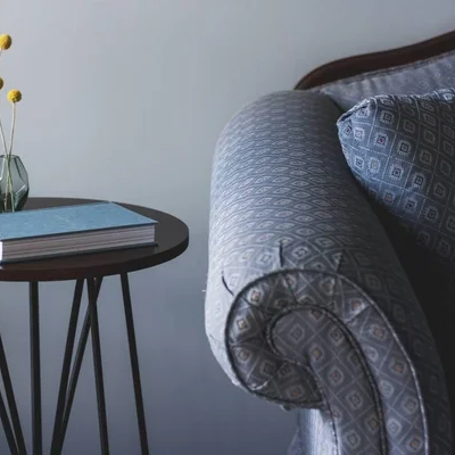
Input: The surface at (18, 341) and the blue hardcover book: which one is nearer to the camera?
Output: the blue hardcover book
Input: So how far away from us is the surface at (99, 188) in this picture? Answer in m.
Output: 2.45 m
Input: Could you tell me how far apart the blue hardcover book at (55, 232) and the black metal table leg at (77, 369) really are? Answer in m.
Output: 0.34 m
Input: Estimate how far from the lens the black metal table leg at (77, 369) is. Answer in m.
Output: 2.20 m
Input: Please identify which of the surface at (353, 71) and the surface at (280, 155) is nearest the camera.
Output: the surface at (280, 155)
Input: Kindly provide the distance between the surface at (353, 71) and the surface at (280, 155). Answer in m.
Output: 0.56 m
Input: Could you work out the distance between the surface at (99, 188) and the surface at (18, 341)? Answer in m.
Output: 0.30 m
